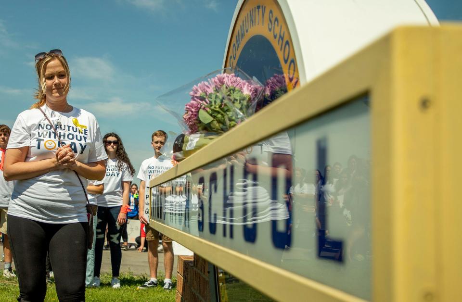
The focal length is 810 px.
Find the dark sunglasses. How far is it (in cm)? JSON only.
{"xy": [47, 54], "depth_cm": 472.6}
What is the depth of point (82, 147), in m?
4.71
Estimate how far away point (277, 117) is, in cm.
256.4
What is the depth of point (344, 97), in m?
2.29
